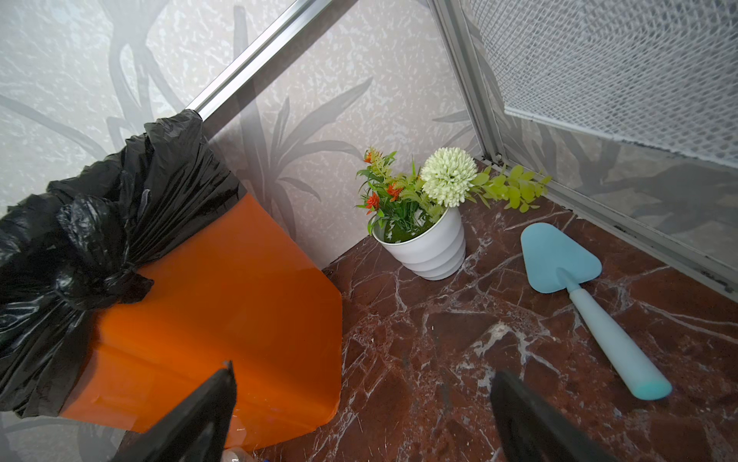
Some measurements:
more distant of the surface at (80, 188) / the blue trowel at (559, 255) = The blue trowel at (559, 255).
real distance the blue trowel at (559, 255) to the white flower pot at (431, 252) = 15.5cm.
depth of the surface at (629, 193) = 33.8cm.
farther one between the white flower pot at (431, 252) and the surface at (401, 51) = The surface at (401, 51).
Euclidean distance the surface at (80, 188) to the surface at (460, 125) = 58.3cm.
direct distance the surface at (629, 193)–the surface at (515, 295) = 19.5cm.
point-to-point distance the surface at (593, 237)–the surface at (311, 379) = 40.2cm.
